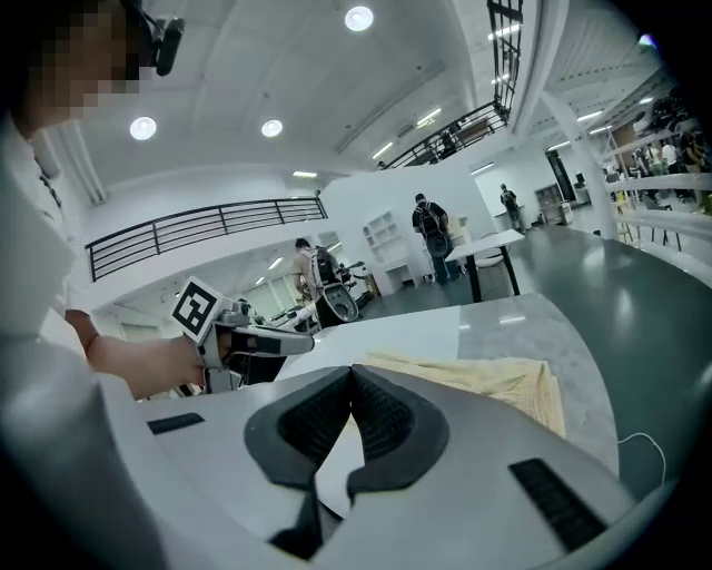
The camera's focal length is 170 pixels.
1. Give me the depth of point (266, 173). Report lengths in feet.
14.8
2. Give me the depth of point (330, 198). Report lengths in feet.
16.2
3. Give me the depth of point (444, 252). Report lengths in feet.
8.9
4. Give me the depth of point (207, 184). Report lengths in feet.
10.3
